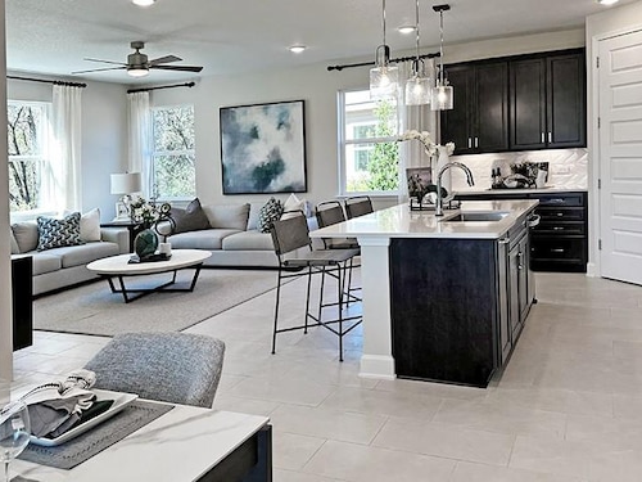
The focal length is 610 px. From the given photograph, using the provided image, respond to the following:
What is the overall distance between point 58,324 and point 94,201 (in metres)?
4.25

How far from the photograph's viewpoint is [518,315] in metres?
4.02

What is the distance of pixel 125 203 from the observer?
922 cm

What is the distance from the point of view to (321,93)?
833 cm

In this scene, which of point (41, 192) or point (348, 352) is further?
point (41, 192)

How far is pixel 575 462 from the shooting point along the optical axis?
242 cm

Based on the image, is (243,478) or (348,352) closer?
(243,478)

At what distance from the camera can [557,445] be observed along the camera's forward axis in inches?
102

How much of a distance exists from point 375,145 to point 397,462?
239 inches

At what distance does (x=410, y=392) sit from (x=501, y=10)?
418cm

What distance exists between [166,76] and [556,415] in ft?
25.3

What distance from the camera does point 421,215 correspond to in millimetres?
4555

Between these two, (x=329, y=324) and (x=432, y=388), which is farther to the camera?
(x=329, y=324)

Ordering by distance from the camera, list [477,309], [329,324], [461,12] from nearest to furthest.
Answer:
1. [477,309]
2. [329,324]
3. [461,12]

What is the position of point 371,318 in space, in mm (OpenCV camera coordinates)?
(299, 453, 3567)

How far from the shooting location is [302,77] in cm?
846

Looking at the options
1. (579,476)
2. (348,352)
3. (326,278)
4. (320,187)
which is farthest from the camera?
(320,187)

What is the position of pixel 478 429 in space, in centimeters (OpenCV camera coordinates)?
(72, 87, 276)

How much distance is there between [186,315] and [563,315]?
315cm

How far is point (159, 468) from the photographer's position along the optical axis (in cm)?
104

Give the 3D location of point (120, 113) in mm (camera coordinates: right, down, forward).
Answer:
(-3105, -1968, 9539)

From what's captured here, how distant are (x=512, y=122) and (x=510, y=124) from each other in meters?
0.03

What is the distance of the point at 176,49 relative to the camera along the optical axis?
7250 millimetres
